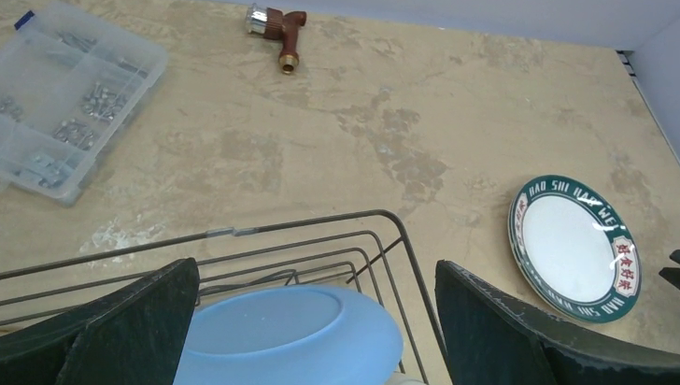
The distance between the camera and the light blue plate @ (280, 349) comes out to 23.8 cm.
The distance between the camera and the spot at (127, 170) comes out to 42.5 cm.
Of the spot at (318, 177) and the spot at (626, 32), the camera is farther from the spot at (626, 32).
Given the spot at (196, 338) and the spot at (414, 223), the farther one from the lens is the spot at (414, 223).
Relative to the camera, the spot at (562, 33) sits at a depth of 75.8 cm.
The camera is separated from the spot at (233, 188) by 45.1 cm.
